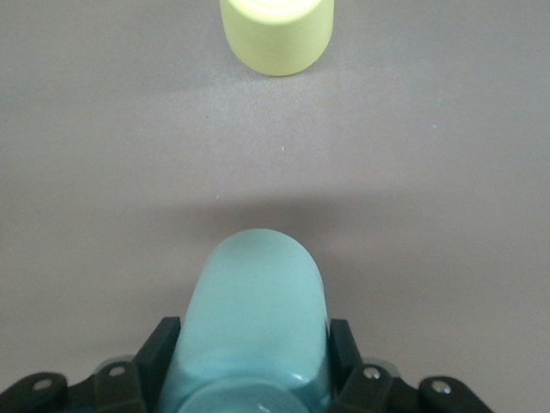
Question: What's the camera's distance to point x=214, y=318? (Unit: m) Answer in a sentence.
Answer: The distance between the lens and point x=214, y=318 is 0.132m.

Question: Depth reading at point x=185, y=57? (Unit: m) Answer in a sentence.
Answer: The picture puts point x=185, y=57 at a depth of 0.256m.

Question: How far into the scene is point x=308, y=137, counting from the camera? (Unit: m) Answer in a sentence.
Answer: Point x=308, y=137 appears at a camera distance of 0.263m.

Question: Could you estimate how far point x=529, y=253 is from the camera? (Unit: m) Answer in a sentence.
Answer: The distance between the lens and point x=529, y=253 is 0.272m.

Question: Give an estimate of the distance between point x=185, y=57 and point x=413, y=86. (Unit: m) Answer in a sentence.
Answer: Taking depth into account, point x=185, y=57 and point x=413, y=86 are 0.163m apart.

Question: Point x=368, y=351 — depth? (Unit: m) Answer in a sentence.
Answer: The z-distance from the camera to point x=368, y=351 is 0.288m.

